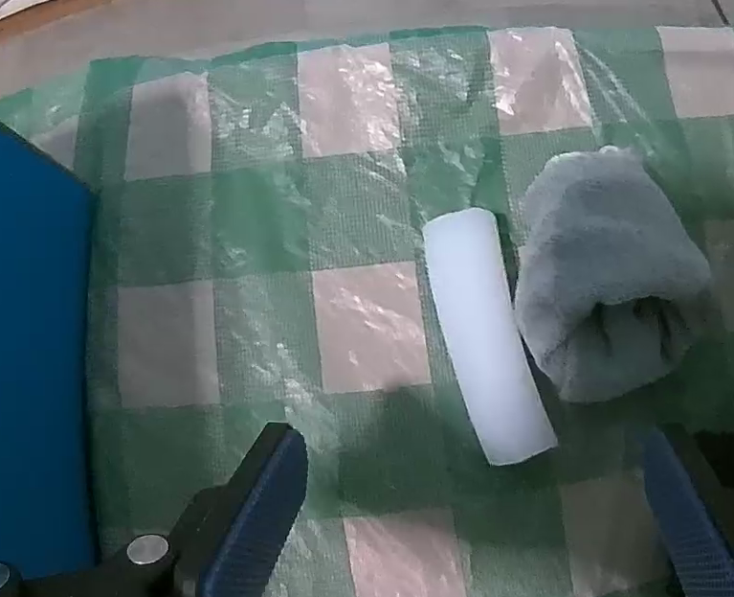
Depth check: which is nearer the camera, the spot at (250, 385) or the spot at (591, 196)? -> spot at (591, 196)
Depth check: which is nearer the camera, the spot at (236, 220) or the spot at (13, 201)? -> spot at (13, 201)
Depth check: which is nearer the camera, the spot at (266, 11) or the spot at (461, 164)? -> spot at (461, 164)
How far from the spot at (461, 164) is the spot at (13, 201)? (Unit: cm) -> 12.8
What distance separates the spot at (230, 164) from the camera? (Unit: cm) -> 17.2
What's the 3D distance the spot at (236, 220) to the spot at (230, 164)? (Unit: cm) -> 1.8
